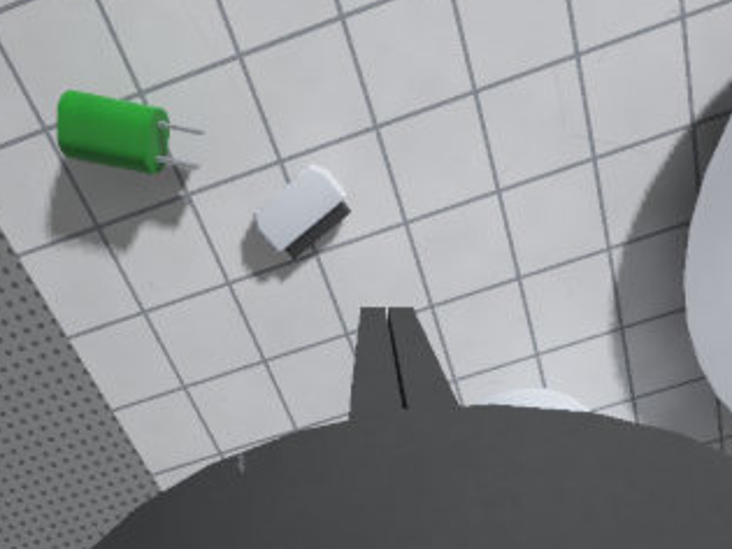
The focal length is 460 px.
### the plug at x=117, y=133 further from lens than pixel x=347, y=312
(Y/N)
N

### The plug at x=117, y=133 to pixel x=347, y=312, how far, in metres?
0.11

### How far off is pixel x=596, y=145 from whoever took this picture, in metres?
0.19

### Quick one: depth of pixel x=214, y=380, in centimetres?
22

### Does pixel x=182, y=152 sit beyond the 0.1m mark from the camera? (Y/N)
Y

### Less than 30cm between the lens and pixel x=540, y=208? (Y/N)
Y

